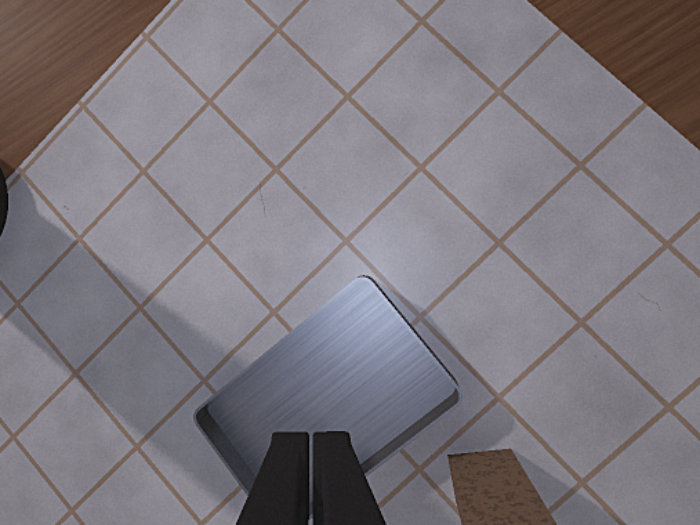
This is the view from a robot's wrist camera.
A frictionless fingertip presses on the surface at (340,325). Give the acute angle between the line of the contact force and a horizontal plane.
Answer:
about 90 degrees
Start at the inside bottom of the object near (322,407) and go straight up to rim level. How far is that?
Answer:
about 0.017 m
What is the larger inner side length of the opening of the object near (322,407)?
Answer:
about 0.120 m
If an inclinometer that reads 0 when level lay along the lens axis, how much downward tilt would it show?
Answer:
about 85 degrees
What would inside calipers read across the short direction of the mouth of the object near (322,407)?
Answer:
about 0.078 m
